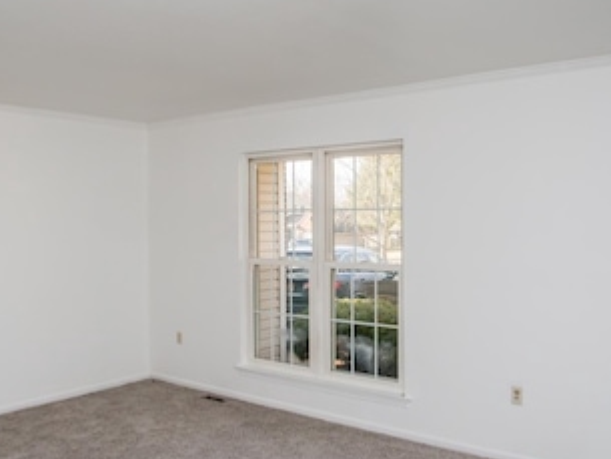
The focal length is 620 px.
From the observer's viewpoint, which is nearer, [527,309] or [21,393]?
[527,309]

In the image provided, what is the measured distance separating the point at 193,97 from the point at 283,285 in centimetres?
164

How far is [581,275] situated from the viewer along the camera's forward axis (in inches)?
137

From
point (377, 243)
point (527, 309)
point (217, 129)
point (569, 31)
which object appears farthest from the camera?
point (217, 129)

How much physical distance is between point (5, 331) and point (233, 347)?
1.74m

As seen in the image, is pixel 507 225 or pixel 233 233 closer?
pixel 507 225

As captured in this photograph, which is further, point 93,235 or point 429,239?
point 93,235

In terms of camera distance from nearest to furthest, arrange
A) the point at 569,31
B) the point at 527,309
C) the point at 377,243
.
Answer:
the point at 569,31 → the point at 527,309 → the point at 377,243

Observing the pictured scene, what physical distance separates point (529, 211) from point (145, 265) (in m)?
3.59

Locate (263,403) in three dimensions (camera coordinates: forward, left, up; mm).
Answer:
(4926, 327, -1377)

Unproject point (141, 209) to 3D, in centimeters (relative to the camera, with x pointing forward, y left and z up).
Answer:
(579, 151, 19)

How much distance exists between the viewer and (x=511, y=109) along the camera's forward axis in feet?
12.1

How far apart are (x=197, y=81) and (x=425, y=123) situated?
4.90ft

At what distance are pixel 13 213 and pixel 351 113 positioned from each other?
8.93 feet

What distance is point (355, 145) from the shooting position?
4.42m

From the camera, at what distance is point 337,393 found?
4510 mm

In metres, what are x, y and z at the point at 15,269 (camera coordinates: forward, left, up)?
(4.91, 2.25, -0.31)

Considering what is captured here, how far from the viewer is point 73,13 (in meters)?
2.69

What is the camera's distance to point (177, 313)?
560 cm

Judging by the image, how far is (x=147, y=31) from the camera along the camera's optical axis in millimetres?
2930

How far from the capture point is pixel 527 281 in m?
3.66

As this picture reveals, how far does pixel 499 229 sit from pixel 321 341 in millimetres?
1647

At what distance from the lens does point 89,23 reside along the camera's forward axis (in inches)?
111
